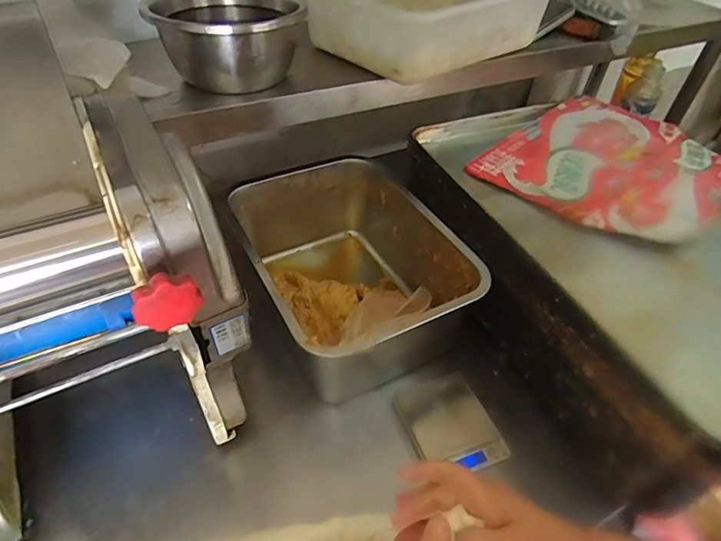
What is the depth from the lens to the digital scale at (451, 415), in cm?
58.4
